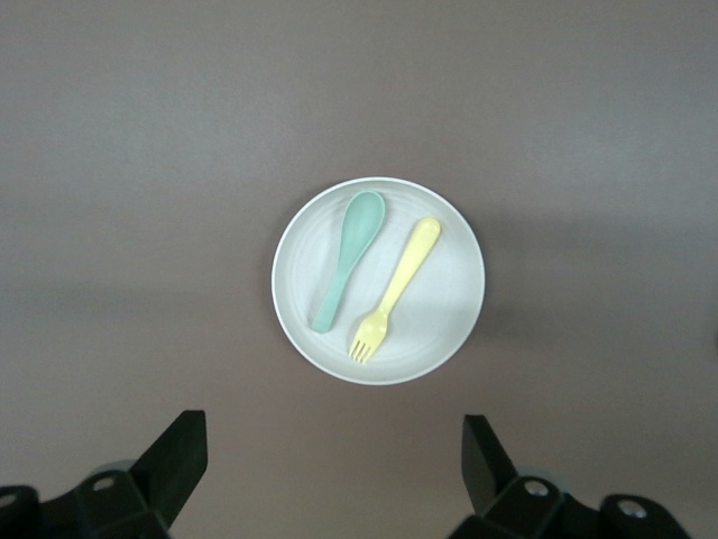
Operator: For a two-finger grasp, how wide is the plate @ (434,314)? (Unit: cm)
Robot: Best guess: 20.4 cm.
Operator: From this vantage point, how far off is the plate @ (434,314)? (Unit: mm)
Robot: It's about 437 mm away.
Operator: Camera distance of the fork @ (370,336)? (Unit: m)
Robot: 0.432 m, roughly.
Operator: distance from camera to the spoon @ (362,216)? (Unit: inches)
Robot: Somewhere near 15.9 in.
